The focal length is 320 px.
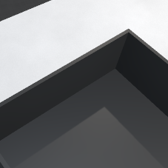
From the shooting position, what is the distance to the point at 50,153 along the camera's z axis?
0.191 metres

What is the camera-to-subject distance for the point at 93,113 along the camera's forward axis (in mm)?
211

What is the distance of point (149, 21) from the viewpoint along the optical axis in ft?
0.903

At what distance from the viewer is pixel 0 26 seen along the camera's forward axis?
24.9 cm
